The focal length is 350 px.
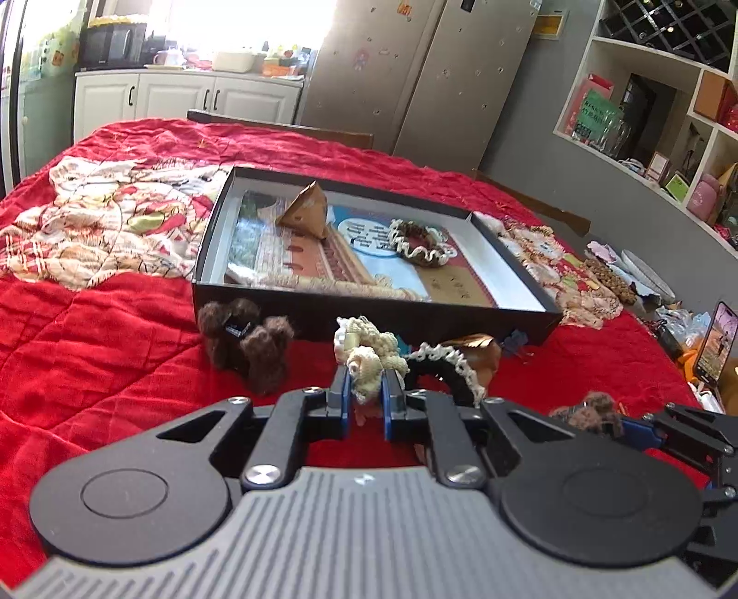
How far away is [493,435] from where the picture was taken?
80mm

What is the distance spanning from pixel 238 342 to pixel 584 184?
1334 millimetres

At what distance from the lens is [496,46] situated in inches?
47.16

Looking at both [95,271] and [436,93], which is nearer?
[95,271]

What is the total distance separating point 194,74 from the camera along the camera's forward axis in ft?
4.333

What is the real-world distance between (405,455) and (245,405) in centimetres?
12.7

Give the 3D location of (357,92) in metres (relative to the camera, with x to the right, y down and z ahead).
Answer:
(-0.035, -0.844, 1.270)

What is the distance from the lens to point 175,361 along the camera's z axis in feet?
0.601

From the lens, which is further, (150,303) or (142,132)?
(142,132)

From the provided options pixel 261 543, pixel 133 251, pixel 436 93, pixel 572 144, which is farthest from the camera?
pixel 436 93

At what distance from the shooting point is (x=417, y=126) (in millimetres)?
1409

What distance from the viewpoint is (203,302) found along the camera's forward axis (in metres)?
0.191

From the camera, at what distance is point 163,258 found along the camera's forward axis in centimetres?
24.6

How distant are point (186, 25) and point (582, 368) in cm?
245.3

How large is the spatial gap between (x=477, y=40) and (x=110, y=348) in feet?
5.492

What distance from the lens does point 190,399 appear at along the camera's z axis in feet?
0.549

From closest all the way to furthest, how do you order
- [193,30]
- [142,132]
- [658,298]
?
[142,132]
[658,298]
[193,30]

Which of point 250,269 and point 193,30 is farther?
point 193,30

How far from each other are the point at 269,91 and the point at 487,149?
45.91 inches

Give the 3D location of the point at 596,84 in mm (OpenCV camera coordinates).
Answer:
(953, -860, 977)

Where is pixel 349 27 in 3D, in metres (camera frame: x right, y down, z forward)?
(-0.065, -1.066, 1.078)

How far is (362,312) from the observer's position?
0.225 meters

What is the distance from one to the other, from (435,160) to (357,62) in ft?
1.951
